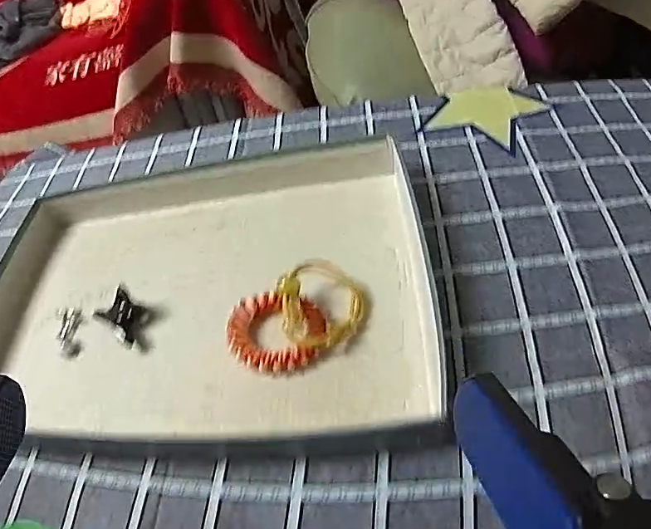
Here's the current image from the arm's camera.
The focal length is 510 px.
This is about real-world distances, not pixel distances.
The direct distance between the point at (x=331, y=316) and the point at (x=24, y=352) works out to 0.209 m.
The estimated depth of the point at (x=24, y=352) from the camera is 0.302 m.
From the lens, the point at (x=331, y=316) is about 0.290 m away.
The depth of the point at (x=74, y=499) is 0.228 m.
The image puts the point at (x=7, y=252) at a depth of 0.333 m.
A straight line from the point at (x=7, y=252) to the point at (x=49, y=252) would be 0.042 m long.
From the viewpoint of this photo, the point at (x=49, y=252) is 0.372 m away.
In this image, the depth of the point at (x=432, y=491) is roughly 0.213 m.
